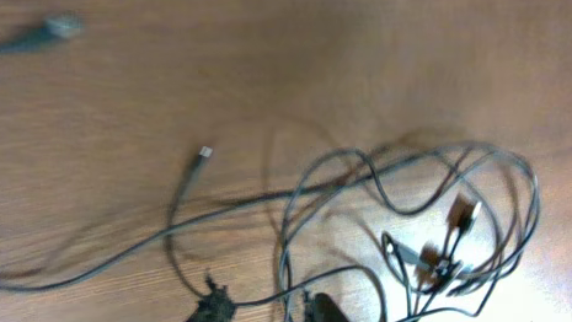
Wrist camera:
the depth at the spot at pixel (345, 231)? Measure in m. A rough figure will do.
It's 0.34 m away.
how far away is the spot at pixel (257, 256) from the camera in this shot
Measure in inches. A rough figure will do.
About 13 in from the camera.
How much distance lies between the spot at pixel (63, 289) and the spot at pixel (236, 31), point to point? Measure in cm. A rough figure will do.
Just about 23 cm.
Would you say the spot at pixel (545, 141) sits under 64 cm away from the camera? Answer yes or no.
yes
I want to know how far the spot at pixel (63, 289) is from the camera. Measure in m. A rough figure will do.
Somewhere near 0.28 m.
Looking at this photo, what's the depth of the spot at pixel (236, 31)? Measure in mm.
The spot at pixel (236, 31) sits about 317 mm away.
